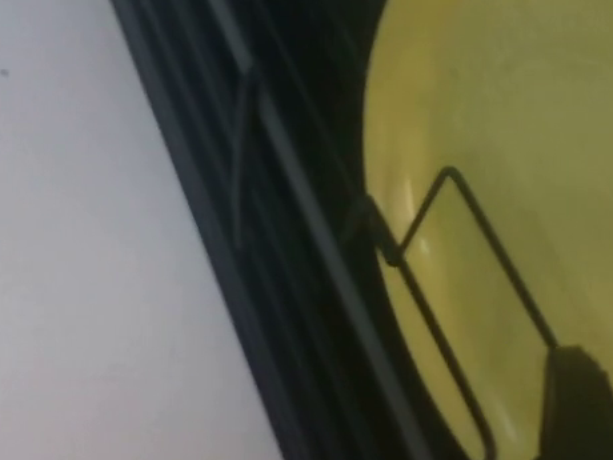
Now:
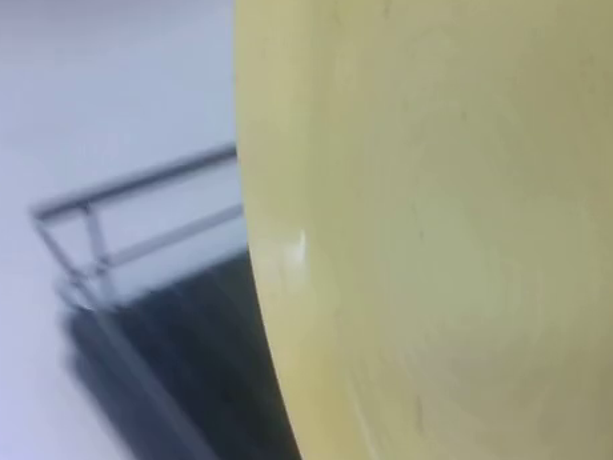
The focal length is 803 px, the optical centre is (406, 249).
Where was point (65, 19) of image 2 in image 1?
out of view
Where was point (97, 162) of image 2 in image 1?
out of view
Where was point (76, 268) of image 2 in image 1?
out of view
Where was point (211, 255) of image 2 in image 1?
out of view
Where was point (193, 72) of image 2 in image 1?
out of view
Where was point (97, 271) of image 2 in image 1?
out of view
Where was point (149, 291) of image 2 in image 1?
out of view
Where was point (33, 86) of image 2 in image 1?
out of view
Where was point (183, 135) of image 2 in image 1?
out of view
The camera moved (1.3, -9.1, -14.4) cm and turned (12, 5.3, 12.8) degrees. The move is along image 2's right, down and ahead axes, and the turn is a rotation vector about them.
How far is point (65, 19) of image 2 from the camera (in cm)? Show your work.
In image 1: out of view, so can't triangulate
Depth by eye ~ 82.6 cm
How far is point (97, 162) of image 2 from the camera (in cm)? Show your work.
In image 1: out of view, so can't triangulate
Depth by eye ~ 68.5 cm
